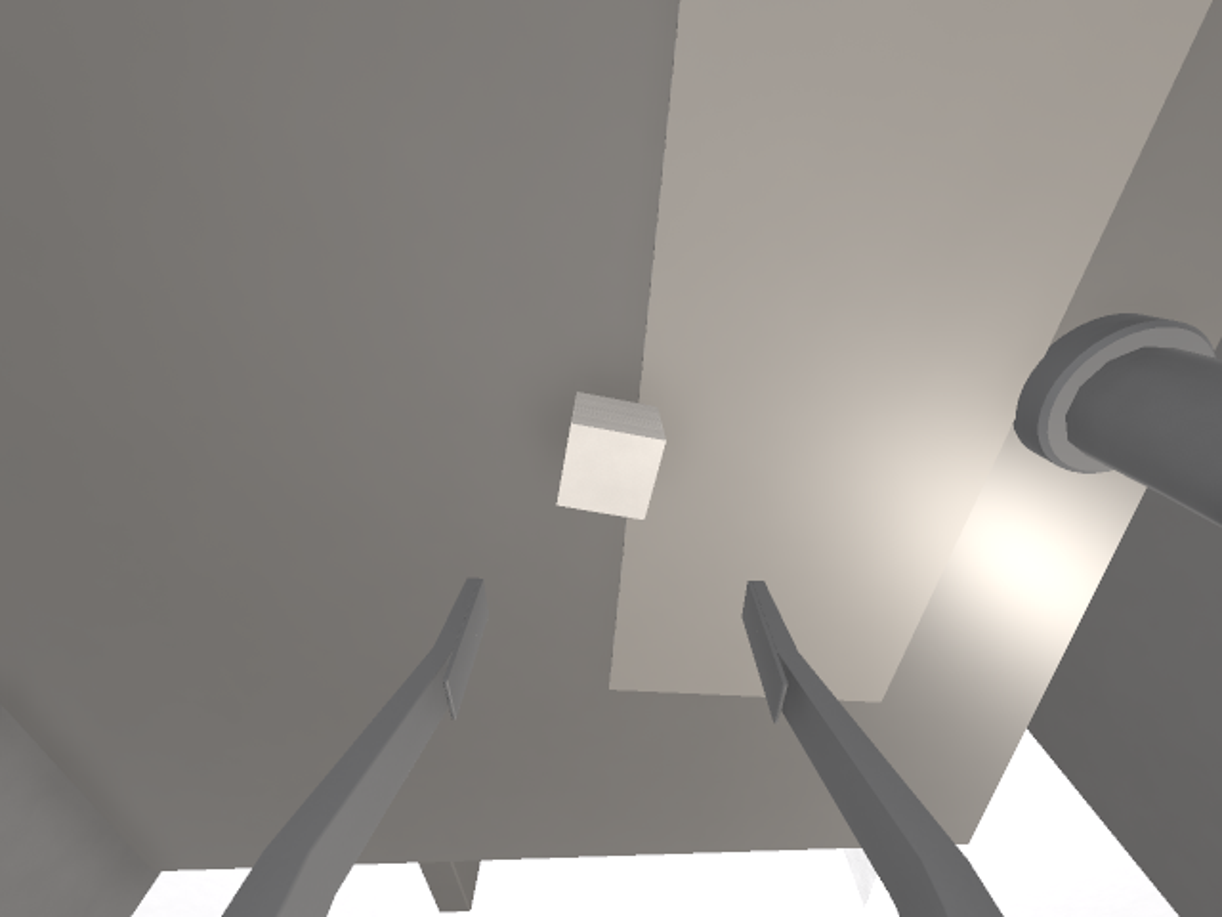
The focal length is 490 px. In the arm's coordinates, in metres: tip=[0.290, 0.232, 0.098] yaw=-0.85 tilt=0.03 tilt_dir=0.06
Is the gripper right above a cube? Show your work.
Cube: pixel (611, 457)
Where the gripper would land: (612, 465)
Offset right in the image: about 0.000 m
Offset up in the image: about 0.004 m
Image right, in the arm's axes = (cos(yaw), sin(yaw)) = (cos(-0.85), sin(-0.85)) = (0.660, -0.751)
Image up, in the arm's axes = (-sin(yaw), cos(yaw)) = (0.751, 0.660)
Move = offset right * image right + offset up * image up = 0.000 * (0.660, -0.751) + 0.004 * (0.751, 0.660) = (0.003, 0.003) m
Goal = tip + move = (0.290, 0.232) + (0.003, 0.003) = (0.293, 0.235) m
Distance to move = sqrt(0.003^2 + 0.003^2) = 0.004 m
Lined up (within 0.02 m)? 0.004 < 0.02, so yes
